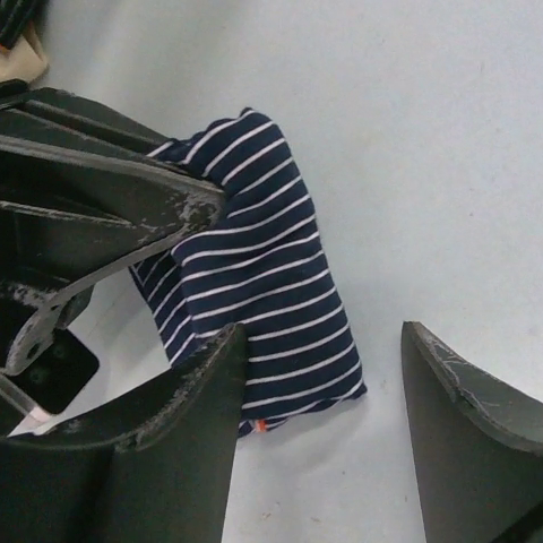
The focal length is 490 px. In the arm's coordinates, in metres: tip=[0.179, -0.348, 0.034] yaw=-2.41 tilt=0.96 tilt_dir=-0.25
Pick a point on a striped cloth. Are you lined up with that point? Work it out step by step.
Striped cloth: pixel (246, 276)
Spot straight below the gripper: (346, 328)
Gap right in the picture ≈ -0.027 m
Gap up in the picture ≈ 0.016 m
Picture right, in the arm's axes = (cos(yaw), sin(yaw)) = (cos(-2.41), sin(-2.41)) = (-0.744, -0.668)
Picture up, in the arm's axes = (-sin(yaw), cos(yaw)) = (0.668, -0.744)
Move = gap right * picture right + gap up * picture up = -0.027 * (-0.744, -0.668) + 0.016 * (0.668, -0.744) = (0.031, 0.006) m
Goal = tip + move = (0.179, -0.348) + (0.031, 0.006) = (0.210, -0.342) m
Length of the move = sqrt(0.031^2 + 0.006^2) = 0.032 m
Lined up (within 0.02 m)? 0.032 >= 0.02, so no
